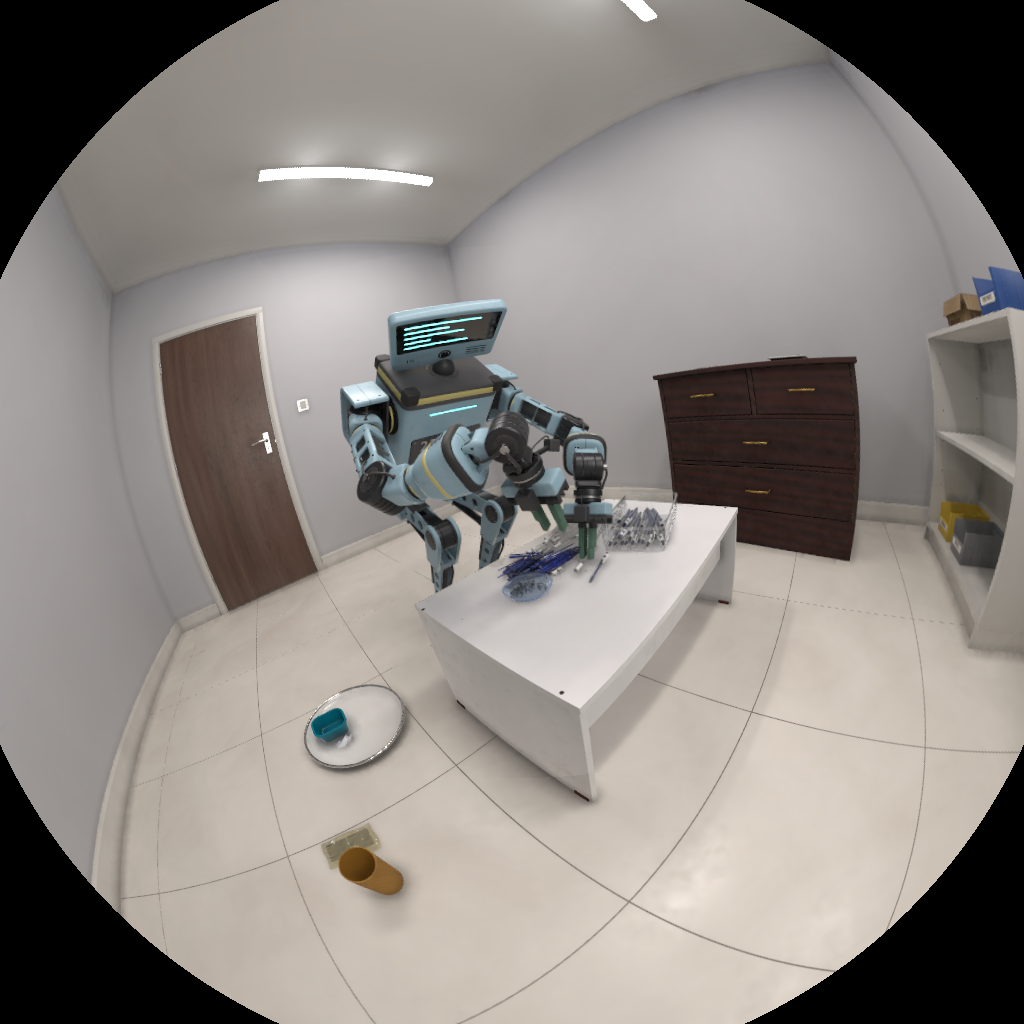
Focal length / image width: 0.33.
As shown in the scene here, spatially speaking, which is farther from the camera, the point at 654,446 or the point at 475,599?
the point at 654,446

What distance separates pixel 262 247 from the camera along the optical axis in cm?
151.2

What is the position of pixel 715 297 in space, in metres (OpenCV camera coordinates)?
(1.064, -1.122, 1.299)

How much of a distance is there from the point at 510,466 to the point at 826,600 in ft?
3.706

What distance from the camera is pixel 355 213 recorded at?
163.5 cm

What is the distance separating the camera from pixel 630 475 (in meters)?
2.149

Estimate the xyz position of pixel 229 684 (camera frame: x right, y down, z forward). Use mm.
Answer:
(-1229, 751, 974)

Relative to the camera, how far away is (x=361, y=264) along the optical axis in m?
2.110

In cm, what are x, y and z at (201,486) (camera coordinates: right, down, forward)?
(-208.4, -17.1, 159.6)

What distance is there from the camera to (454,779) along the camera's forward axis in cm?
59.7

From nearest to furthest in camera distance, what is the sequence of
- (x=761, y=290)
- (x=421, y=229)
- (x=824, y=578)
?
(x=824, y=578)
(x=761, y=290)
(x=421, y=229)

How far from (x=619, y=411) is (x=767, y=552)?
1270 mm

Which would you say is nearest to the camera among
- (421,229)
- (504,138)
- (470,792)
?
(470,792)

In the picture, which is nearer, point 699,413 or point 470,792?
point 470,792

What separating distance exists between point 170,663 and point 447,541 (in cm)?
197.5

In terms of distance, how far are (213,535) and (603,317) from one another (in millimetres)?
2958

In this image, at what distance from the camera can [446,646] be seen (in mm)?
704

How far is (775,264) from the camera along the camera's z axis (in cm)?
97.4

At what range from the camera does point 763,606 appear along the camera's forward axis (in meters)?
0.872

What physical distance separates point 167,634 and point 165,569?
0.450 metres

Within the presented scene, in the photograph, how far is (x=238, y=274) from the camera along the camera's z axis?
58.32 inches

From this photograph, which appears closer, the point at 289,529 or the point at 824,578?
the point at 824,578

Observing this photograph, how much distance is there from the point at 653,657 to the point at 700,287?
1.786 m
